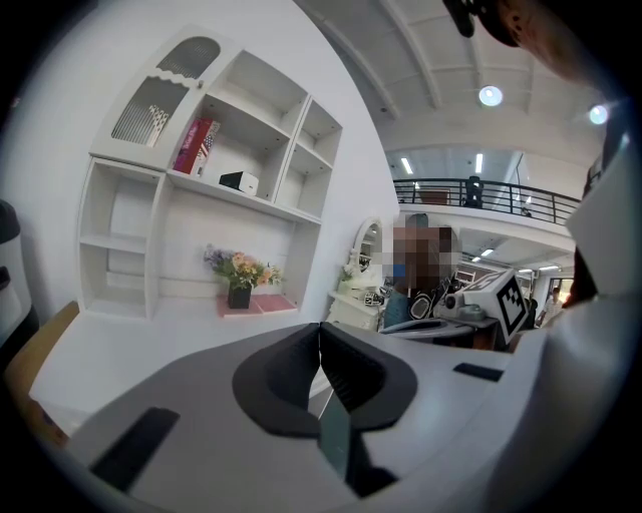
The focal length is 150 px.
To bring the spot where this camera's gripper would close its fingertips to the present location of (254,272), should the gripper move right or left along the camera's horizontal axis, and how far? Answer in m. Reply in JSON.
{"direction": "left", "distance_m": 0.253}

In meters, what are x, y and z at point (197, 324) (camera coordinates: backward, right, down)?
(-0.453, -0.468, 0.269)

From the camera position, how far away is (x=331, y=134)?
0.824 meters

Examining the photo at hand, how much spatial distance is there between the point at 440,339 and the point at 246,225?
2.836ft

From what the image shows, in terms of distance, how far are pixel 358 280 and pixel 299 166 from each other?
3.669ft

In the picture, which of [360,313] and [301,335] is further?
[360,313]

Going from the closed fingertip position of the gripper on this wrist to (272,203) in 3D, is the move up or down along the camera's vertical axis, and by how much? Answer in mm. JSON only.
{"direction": "up", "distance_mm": 261}

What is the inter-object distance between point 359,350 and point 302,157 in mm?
865

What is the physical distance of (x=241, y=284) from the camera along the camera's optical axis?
1.876 feet

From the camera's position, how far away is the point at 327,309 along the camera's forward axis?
139.4cm

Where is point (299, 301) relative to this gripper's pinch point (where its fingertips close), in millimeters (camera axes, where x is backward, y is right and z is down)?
(-737, -126, 220)

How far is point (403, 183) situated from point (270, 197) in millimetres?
4996

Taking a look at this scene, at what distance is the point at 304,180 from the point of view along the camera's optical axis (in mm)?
937

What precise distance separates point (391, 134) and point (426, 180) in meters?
1.909

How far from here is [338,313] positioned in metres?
1.282

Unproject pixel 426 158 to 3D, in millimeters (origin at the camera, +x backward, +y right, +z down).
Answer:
(-3758, 3402, -3034)

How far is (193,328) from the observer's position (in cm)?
42.4

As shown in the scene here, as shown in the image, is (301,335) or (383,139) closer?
(301,335)

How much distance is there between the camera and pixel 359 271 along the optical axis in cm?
157.4

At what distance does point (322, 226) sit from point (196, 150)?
66.9 cm

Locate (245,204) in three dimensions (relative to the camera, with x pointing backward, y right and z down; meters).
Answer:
(-0.691, -0.371, -0.244)

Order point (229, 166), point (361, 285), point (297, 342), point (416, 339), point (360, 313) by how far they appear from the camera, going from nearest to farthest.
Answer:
point (297, 342)
point (416, 339)
point (229, 166)
point (360, 313)
point (361, 285)

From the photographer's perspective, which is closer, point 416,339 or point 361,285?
point 416,339

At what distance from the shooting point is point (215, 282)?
0.694m

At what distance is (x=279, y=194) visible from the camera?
0.609 meters

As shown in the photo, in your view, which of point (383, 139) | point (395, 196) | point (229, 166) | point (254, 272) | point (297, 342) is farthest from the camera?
point (383, 139)

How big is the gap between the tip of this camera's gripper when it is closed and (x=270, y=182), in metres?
0.681
